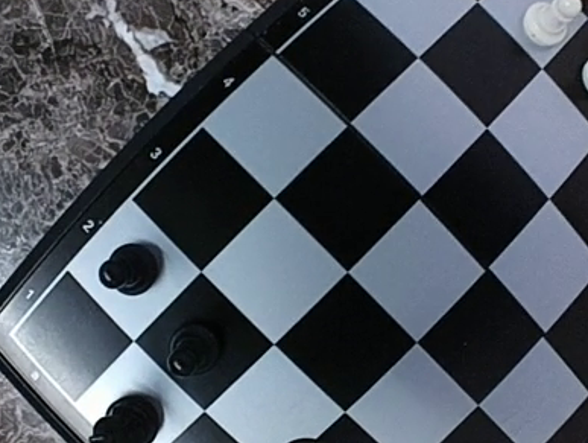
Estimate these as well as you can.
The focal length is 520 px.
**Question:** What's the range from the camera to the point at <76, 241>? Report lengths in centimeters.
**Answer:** approx. 15.7 cm

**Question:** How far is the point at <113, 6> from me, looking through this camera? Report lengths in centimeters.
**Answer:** approx. 17.5 cm

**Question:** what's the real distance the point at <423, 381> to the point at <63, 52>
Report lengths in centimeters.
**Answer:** approx. 17.1 cm

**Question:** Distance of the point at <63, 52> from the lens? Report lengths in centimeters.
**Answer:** approx. 17.4 cm

